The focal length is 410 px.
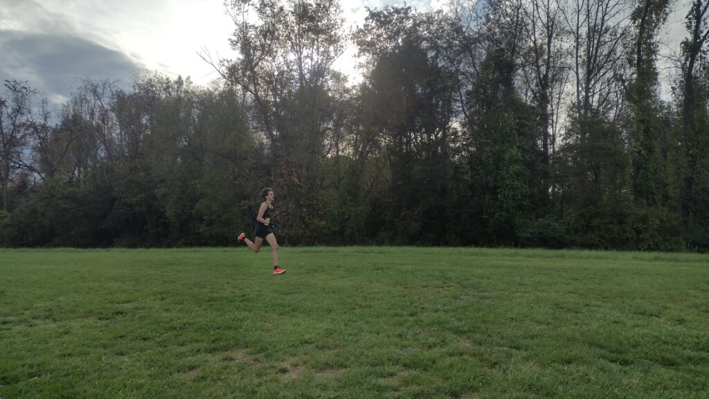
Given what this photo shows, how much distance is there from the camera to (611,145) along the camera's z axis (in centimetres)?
2847

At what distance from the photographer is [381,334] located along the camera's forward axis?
17.6 ft

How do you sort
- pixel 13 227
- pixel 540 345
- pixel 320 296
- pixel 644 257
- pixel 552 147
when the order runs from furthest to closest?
pixel 13 227 → pixel 552 147 → pixel 644 257 → pixel 320 296 → pixel 540 345

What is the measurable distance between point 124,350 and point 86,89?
172 ft

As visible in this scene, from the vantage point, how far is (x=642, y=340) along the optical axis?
16.6ft

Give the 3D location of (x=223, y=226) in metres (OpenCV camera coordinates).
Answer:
(-11.57, 2.42, 36.34)

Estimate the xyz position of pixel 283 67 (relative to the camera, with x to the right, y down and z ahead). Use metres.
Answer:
(-5.99, -11.14, 34.62)

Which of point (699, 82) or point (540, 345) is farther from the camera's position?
point (699, 82)

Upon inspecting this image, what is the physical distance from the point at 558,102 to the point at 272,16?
2491 centimetres

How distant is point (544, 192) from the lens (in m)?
31.3

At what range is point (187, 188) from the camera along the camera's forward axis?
39.1 meters

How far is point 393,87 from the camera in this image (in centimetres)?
3388

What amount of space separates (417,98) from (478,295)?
2811cm

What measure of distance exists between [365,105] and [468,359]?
1237 inches

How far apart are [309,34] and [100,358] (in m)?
33.3

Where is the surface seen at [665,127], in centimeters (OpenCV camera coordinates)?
(2307, -531, 3041)

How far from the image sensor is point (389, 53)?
34.6 metres

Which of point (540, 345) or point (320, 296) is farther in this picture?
point (320, 296)

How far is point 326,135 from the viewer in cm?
3703

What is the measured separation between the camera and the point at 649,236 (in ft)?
86.6

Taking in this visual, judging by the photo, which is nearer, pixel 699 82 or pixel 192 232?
pixel 699 82

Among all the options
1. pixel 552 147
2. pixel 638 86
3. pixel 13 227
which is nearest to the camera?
pixel 638 86

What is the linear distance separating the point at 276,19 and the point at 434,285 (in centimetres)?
3076
